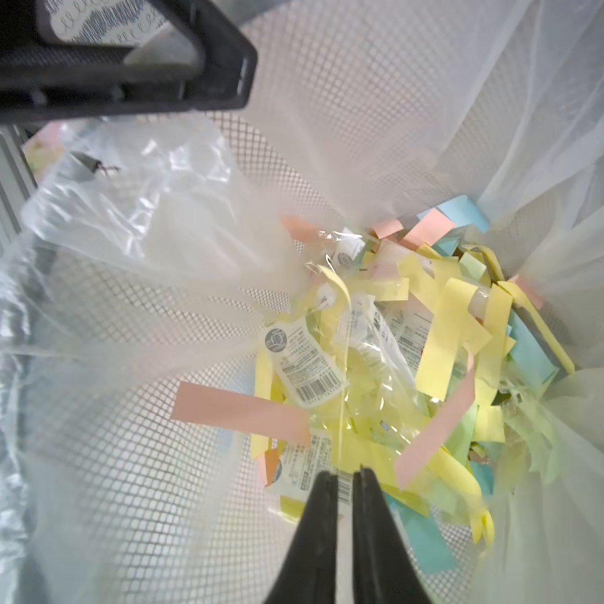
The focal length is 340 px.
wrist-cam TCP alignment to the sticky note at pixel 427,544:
right: 4.7 cm, down: 11.2 cm
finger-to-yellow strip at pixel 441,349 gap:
12.9 cm
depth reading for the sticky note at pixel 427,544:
18.8 cm
